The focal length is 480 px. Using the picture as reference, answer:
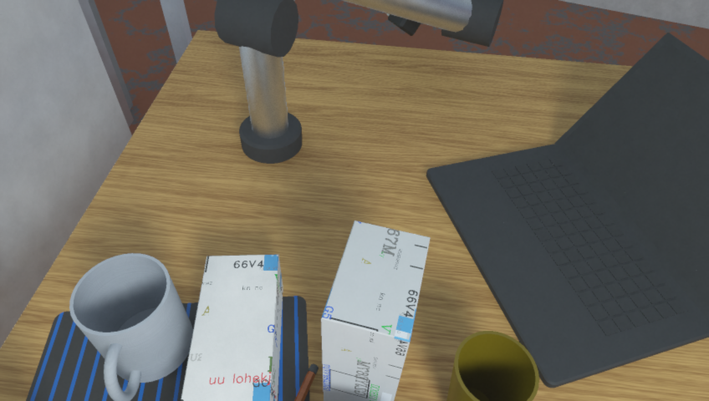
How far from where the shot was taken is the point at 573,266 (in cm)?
58.2

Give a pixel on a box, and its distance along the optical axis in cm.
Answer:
[371, 313], 35.0 cm

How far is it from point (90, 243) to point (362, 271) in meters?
0.396

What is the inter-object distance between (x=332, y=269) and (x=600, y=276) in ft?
1.048

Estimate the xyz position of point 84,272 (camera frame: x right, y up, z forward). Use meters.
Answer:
(-0.317, -0.085, 0.565)

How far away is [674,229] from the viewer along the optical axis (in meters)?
0.584

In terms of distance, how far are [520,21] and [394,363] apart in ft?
7.452

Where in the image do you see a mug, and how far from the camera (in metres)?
(124, 306), 0.508 metres

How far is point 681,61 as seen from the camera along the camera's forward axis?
0.612 metres

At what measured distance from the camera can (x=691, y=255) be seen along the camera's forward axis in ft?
1.852

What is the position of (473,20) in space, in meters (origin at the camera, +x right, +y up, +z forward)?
(0.174, 0.263, 0.703)

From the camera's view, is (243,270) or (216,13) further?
(216,13)

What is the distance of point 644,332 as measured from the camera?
0.527 metres

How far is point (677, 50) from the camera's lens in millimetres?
619

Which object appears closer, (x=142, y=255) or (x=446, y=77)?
(x=142, y=255)

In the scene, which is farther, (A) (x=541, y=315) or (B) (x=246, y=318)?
(A) (x=541, y=315)

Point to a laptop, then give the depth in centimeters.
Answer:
[599, 223], 62.9 centimeters

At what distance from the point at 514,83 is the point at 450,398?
1.987ft

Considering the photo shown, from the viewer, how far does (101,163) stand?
106.4 cm

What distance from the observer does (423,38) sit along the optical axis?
214.3cm
